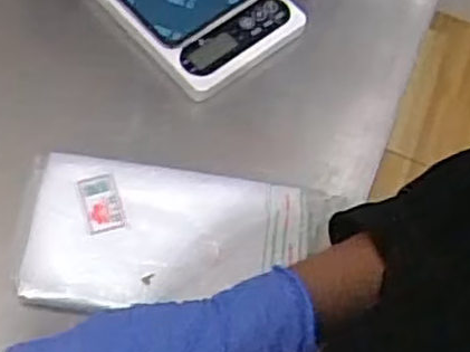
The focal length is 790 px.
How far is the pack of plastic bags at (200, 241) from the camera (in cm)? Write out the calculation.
Edges: (29, 198), (327, 241)
Actual size ≈ 23.5 cm
Apparent size = √((327 − 29)² + (241 − 198)²) = 301 px
Distance = focal length × actual size / apparent size = 790 × 23.5 / 301 = 61.7 cm
